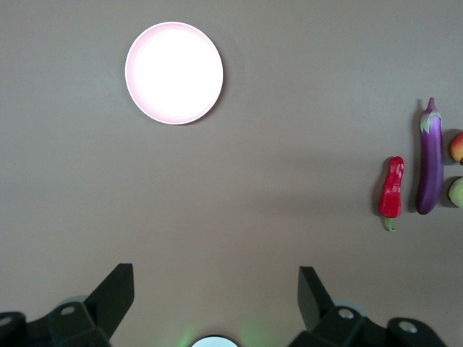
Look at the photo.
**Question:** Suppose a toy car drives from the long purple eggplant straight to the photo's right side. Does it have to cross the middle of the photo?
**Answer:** No

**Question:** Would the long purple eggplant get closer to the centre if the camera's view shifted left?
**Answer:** No

